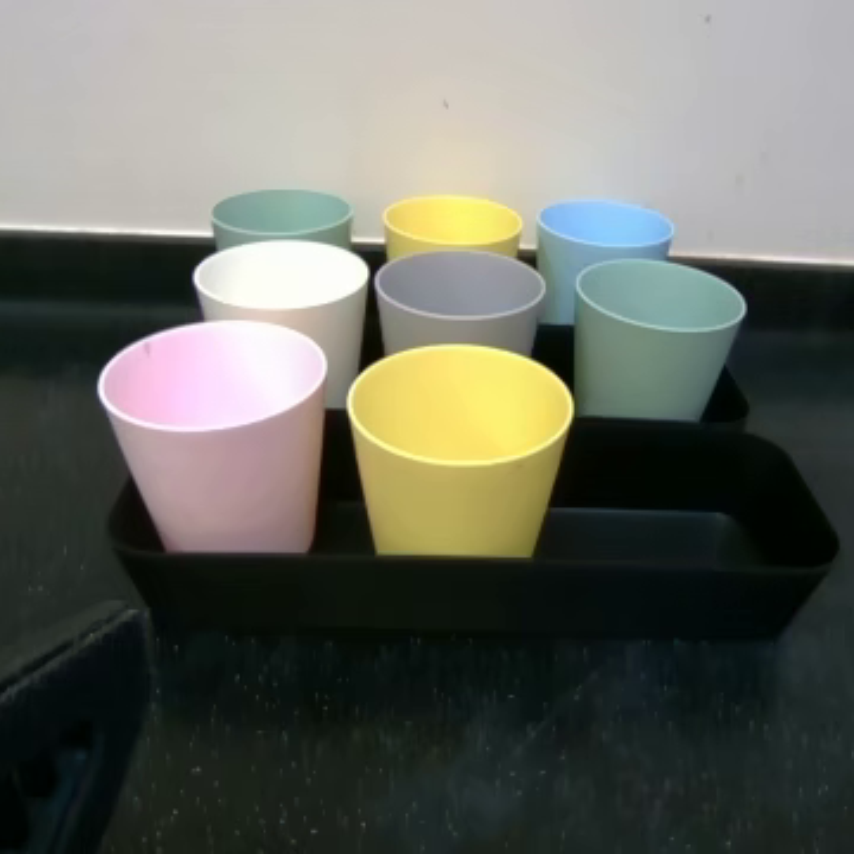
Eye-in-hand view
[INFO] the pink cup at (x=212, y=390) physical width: 6 cm.
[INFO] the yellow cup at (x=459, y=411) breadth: 7 cm.
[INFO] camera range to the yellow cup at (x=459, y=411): 29 cm.
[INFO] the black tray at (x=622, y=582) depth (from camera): 26 cm.
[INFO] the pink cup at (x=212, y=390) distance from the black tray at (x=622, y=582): 16 cm.
